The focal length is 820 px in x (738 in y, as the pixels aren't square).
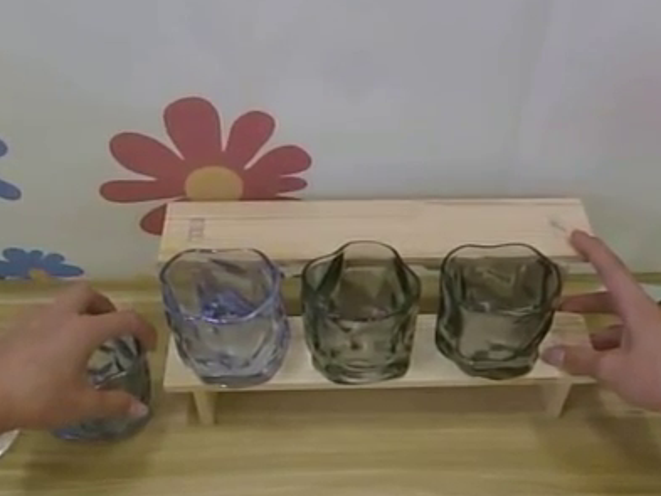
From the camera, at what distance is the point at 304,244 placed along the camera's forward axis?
573mm

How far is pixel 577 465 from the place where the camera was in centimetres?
54.7

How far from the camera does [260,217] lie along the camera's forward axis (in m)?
0.59

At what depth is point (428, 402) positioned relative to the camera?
585mm

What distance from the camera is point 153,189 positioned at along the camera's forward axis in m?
0.61

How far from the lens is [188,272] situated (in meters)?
0.55

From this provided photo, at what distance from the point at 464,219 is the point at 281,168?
13.7 cm

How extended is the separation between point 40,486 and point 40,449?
3.5 cm

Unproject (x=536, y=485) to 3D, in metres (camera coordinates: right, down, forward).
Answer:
(0.140, 0.176, 0.533)

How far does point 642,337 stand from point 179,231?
314mm

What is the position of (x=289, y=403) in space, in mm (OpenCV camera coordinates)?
(-31, 124, 593)

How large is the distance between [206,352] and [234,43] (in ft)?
0.68

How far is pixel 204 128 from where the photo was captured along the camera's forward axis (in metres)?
0.58

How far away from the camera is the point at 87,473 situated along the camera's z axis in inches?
21.45

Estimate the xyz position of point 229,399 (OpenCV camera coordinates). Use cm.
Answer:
(-7.4, 12.1, 59.3)

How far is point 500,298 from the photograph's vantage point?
0.57 m
